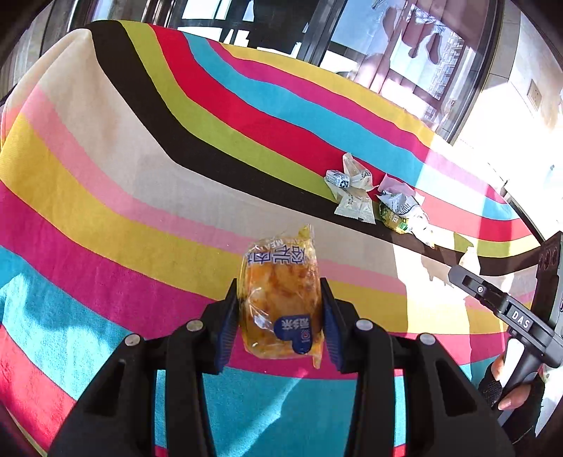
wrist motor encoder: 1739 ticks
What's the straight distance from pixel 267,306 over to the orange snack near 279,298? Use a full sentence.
Taking depth into account, pixel 267,306 and the orange snack near 279,298 are 0.6 cm apart.

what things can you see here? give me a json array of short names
["striped cloth", "orange snack in a clear wrapper", "crumpled wrappers", "black gripper fingers", "hand holding a black device", "window"]

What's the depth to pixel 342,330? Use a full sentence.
The distance between the lens and pixel 342,330 is 7.3 cm.

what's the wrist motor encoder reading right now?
1739 ticks

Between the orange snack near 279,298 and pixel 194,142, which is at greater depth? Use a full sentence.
As for the orange snack near 279,298 and pixel 194,142, the farther away is pixel 194,142.

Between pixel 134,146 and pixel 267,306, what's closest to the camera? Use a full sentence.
Measured from the camera, the closer of pixel 134,146 and pixel 267,306 is pixel 267,306.

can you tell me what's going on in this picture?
a black gripper is around an orange packaged snack above a colorful striped cloth, with some crumpled wrappers further back and a hand holding a black device on the right.

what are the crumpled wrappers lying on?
the striped cloth

